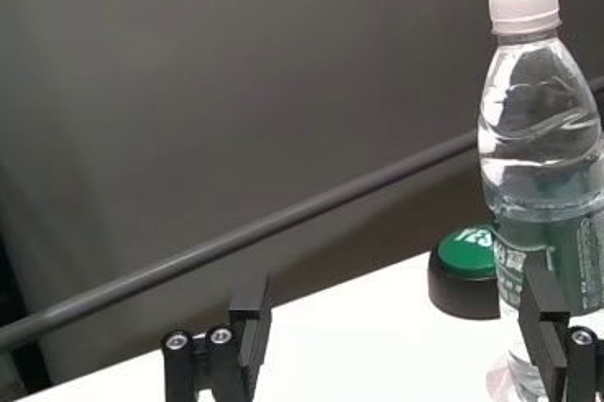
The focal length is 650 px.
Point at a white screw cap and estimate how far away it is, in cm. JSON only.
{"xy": [522, 7], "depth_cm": 29.1}
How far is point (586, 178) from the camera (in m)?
0.30
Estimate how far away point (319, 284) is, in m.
1.05
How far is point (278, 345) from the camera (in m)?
0.46
